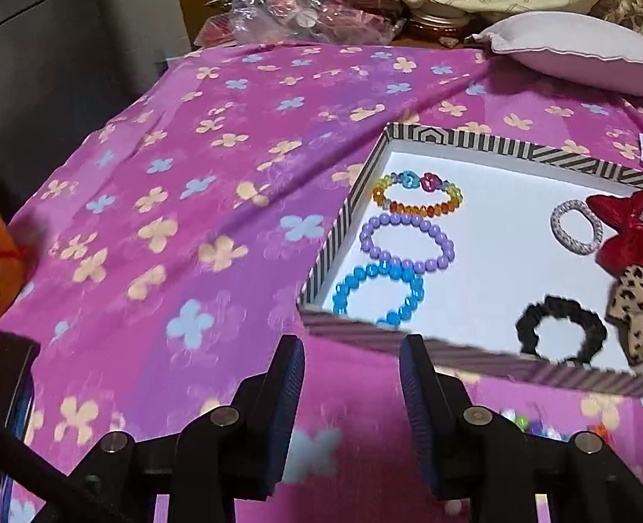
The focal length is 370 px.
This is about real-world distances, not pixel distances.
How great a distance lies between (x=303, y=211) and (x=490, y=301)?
0.18 m

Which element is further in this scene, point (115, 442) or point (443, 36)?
point (443, 36)

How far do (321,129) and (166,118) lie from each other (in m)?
0.28

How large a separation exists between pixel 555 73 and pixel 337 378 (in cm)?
53.5

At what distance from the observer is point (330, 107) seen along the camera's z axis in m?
0.48

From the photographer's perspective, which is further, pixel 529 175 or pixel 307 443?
pixel 529 175

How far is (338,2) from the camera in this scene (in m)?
0.72

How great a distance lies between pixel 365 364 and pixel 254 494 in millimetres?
173

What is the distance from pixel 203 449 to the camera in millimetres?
69

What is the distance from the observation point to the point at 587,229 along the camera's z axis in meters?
0.27

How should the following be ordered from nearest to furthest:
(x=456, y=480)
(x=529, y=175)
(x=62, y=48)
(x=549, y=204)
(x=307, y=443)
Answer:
(x=456, y=480), (x=307, y=443), (x=549, y=204), (x=529, y=175), (x=62, y=48)

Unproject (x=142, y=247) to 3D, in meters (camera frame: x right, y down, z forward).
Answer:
(-0.170, -0.012, 0.326)

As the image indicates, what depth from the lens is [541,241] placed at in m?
0.27

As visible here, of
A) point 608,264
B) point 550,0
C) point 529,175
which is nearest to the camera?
point 608,264

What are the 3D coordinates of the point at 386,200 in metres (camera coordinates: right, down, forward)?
(0.056, -0.053, 0.321)

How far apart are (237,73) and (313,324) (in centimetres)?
52.8

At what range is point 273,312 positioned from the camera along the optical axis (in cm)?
26.9

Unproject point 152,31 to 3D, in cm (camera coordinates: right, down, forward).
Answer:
(-73.2, -94.4, 123.1)

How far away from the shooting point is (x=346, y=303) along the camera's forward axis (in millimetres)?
263

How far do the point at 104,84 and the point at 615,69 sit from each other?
1.46 meters

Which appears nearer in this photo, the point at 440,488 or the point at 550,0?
the point at 440,488

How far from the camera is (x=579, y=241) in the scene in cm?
26.7

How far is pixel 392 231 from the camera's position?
0.997 feet
